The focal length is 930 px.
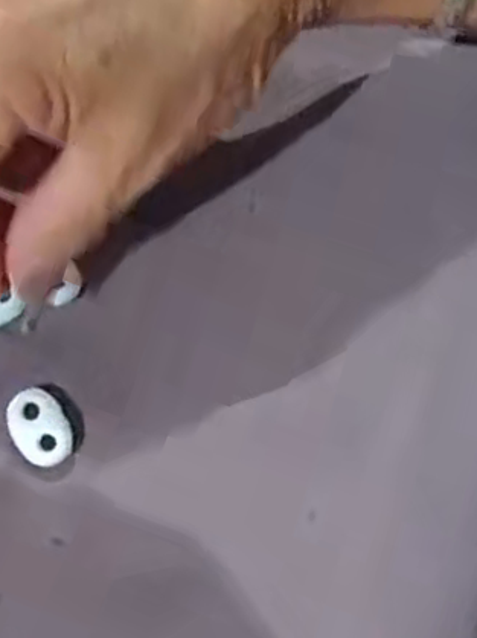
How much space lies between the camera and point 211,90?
23.2cm

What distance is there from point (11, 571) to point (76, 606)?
0.80 inches

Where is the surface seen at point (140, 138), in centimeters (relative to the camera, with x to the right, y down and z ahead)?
(-2.5, -4.6, 23.3)

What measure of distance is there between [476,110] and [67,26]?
0.163 meters

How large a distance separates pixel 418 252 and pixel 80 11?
13.3 cm

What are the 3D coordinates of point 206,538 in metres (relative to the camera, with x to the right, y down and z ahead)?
(-0.009, 0.061, 0.266)

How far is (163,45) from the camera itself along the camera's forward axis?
0.221 m

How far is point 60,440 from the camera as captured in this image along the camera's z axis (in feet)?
0.881

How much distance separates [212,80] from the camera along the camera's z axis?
230 millimetres

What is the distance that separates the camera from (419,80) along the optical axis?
31.8 cm

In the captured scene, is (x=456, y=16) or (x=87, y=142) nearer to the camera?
(x=87, y=142)

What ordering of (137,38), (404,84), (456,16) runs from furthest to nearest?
(404,84) → (456,16) → (137,38)

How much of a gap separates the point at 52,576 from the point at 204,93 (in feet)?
0.447

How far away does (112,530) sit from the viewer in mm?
266

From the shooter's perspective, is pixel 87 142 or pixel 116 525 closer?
pixel 87 142

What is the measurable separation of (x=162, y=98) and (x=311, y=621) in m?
0.146

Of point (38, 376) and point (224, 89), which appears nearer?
point (224, 89)

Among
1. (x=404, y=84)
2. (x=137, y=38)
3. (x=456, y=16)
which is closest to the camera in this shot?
(x=137, y=38)

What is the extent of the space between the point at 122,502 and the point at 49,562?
0.081ft

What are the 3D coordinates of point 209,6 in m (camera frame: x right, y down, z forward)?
(-0.007, -0.075, 0.220)

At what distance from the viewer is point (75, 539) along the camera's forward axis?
0.265 meters

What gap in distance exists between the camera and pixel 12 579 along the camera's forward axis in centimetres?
26.1

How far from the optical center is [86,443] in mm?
272
